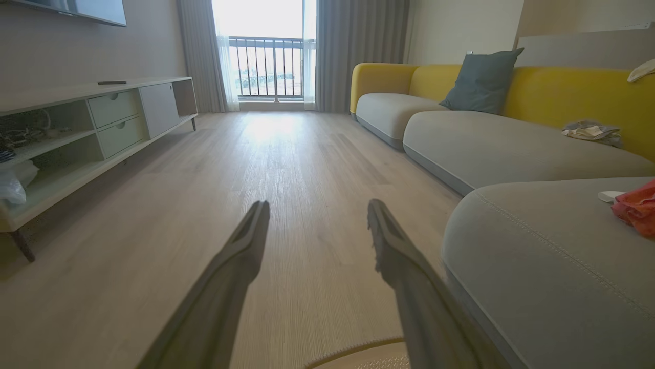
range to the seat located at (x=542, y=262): 437 mm
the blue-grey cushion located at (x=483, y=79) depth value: 1598 mm
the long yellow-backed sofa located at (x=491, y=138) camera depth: 1080 mm
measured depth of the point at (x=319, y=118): 3050 mm
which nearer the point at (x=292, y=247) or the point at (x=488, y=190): the point at (x=488, y=190)
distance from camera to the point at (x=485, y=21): 2046 mm
